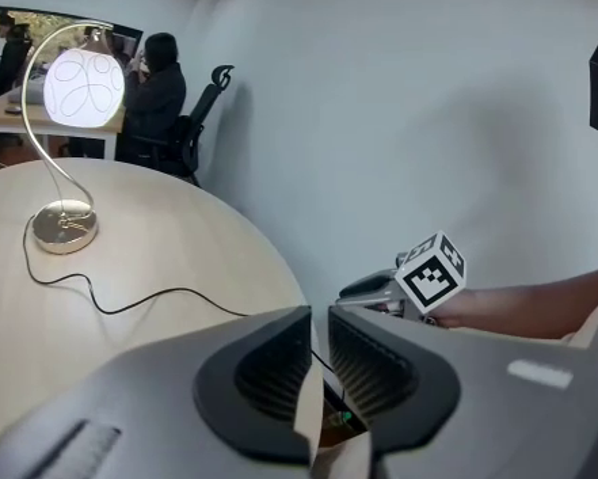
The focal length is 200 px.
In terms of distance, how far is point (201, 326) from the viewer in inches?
13.84

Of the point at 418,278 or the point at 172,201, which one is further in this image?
the point at 172,201

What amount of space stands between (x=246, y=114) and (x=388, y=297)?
1.359 meters

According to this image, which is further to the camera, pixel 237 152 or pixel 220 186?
pixel 220 186

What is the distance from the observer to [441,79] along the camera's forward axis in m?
0.447

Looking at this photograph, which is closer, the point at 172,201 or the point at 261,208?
the point at 172,201

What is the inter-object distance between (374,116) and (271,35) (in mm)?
1034

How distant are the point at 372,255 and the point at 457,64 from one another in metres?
0.731

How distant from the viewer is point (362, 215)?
2.373ft

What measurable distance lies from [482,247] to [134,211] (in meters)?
0.954

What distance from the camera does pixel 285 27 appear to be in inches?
33.89

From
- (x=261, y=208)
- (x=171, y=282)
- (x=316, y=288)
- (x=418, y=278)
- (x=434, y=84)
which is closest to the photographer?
(x=418, y=278)

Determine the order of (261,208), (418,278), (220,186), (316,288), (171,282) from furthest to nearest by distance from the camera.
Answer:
(220,186), (261,208), (316,288), (171,282), (418,278)

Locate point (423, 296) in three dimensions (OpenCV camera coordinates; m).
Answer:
(0.151, 0.074, 0.226)

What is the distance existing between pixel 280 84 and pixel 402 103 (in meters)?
0.722

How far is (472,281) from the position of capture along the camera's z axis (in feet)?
1.614

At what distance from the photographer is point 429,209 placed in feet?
1.838

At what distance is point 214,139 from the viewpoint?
4.941 feet

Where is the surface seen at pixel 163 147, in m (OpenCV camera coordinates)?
(-0.839, -0.533, 1.059)

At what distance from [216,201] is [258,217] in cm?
51.5

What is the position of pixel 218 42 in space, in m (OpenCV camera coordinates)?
(-0.872, -1.946, 1.461)

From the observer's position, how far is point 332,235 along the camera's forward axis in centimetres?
82.8

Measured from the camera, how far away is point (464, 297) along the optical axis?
241mm
